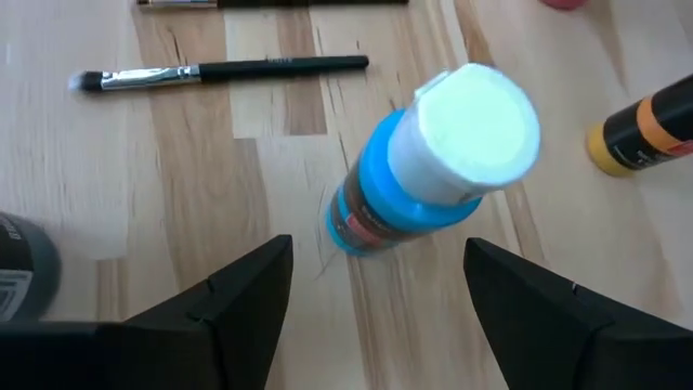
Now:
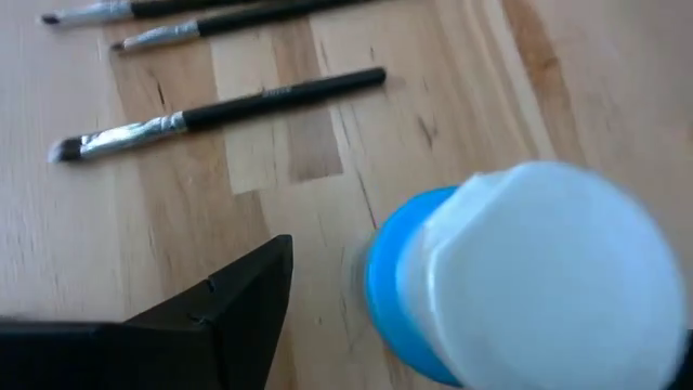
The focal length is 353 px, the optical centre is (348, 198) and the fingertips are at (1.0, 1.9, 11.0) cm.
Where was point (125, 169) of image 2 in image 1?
[139, 104]
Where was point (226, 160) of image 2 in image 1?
[230, 110]
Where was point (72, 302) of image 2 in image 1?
[78, 209]
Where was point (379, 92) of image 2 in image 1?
[361, 75]
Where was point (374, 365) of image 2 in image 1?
[340, 281]
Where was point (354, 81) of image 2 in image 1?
[343, 63]
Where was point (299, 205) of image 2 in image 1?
[289, 153]
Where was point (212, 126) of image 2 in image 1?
[220, 80]
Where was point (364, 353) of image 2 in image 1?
[332, 275]
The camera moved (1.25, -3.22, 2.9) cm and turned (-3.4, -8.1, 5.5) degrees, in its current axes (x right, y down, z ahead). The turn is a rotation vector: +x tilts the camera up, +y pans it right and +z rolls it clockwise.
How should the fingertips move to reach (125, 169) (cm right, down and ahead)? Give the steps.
In image 1: (139, 104)
Lens distortion: small
Corrected for the turn = (139, 104) rotated by (3.4, 8.1, -5.5) degrees = (191, 106)
Disparity in x = 191 - 125 = 66 px
Pixels from centre = 191 - 348 = -157 px
Depth = (focal length * move right - pixels from centre * move ahead) / disparity = (353 * 1.25 - (-157) * 2.9) / 66 = (441.25 - (-455.3)) / 66 = 896.55 / 66 = 13.6 cm
Right of the camera = (x - centre x) * depth / focal length = (125 - 348) * 13.6 / 353 = -8.6 cm
Down from the camera = (y - centre y) * depth / focal length = (169 - 198) * 13.6 / 353 = -1.1 cm
Offset = (right, down, depth) - fingertips = (-8.6, -1.1, 13.6) - (1.0, 1.9, 11.0) = (-9.6, -3.0, 2.6) cm
Between the fingers? no
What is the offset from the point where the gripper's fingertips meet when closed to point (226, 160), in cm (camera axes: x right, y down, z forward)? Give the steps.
In image 1: (230, 110)
Lens distortion: small
Corrected for the turn = (230, 110) rotated by (3.4, 8.1, -5.5) degrees = (273, 100)
Disparity in y = 100 - 160 = -60 px
Pixels from centre = 100 - 198 = -98 px
Depth = (focal length * move down - pixels from centre * move ahead) / disparity = (353 * (-3.22) - (-98) * 2.9) / (-60) = (-1136.66 - (-284.2)) / (-60) = -852.46 / (-60) = 14.2 cm
Right of the camera = (x - centre x) * depth / focal length = (226 - 348) * 14.2 / 353 = -4.9 cm
Down from the camera = (y - centre y) * depth / focal length = (160 - 198) * 14.2 / 353 = -1.5 cm
Offset = (right, down, depth) - fingertips = (-4.9, -1.5, 14.2) - (1.0, 1.9, 11.0) = (-5.9, -3.4, 3.2) cm
Between the fingers? no
